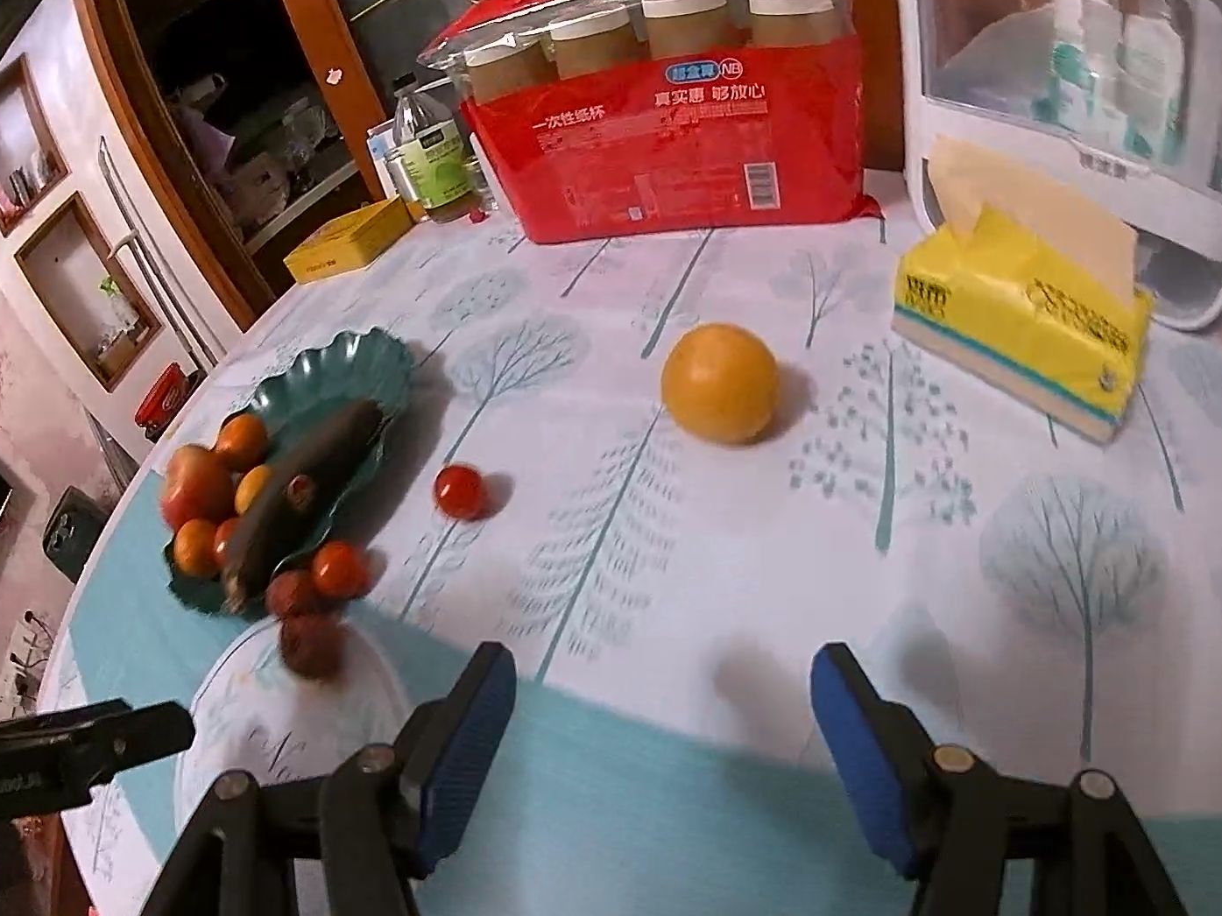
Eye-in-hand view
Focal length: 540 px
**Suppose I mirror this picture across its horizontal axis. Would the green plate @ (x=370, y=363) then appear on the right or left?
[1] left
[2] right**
1

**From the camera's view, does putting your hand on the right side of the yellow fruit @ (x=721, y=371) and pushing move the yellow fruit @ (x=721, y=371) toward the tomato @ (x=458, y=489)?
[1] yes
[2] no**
1

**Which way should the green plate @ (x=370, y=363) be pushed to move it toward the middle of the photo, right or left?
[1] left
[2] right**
2

